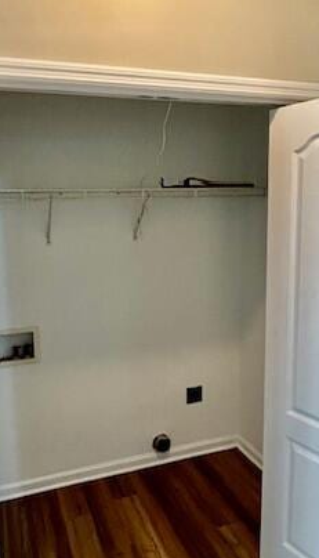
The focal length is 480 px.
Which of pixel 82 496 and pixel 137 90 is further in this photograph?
pixel 82 496

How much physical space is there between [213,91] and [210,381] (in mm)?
1954

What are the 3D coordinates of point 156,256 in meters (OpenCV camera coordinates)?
(-0.02, -0.13, 2.85)

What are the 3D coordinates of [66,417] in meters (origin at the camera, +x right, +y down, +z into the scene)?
(-0.55, 0.82, 2.76)

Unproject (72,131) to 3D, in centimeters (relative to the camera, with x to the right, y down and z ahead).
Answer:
(-47, -78, 256)

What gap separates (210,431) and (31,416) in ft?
4.00

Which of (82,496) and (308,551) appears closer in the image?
(308,551)

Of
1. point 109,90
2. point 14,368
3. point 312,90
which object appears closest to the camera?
point 109,90

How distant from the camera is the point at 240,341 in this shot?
3.17m

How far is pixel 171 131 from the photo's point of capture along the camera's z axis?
279 centimetres

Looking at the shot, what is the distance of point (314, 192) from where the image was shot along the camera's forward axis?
177cm

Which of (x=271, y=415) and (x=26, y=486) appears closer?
(x=271, y=415)

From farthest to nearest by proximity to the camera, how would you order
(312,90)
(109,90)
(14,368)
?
(14,368) > (312,90) > (109,90)

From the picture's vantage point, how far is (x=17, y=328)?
8.45 ft

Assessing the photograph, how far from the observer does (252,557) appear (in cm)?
224

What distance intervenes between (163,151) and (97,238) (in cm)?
63

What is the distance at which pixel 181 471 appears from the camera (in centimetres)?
297

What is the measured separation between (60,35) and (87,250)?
134 centimetres

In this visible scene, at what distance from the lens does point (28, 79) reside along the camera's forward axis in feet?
4.75

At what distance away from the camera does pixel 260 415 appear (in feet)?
9.77

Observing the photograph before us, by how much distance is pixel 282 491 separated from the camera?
2.03m

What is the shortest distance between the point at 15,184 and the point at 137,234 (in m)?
0.73

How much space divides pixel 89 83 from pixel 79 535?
6.99ft
